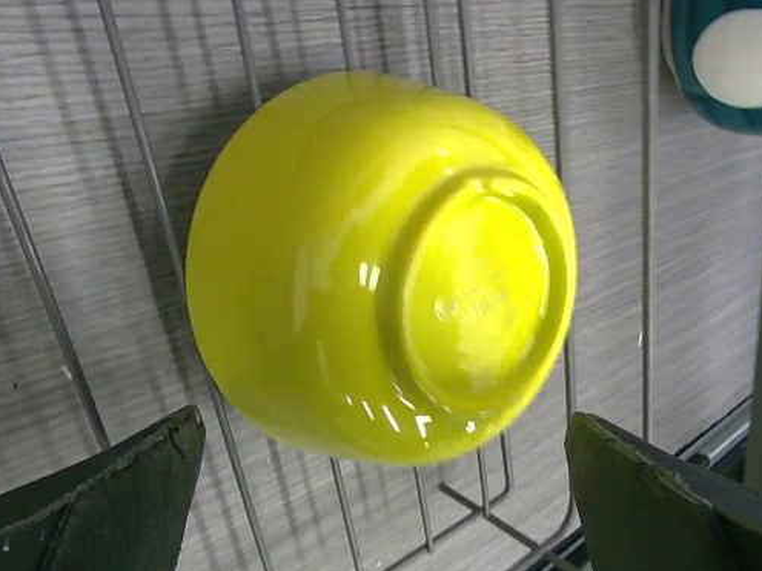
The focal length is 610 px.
the yellow bowl how wide
Close to 0.096 metres.

Tell me the distance from the viewpoint to the yellow bowl.
About 0.123 metres from the camera.

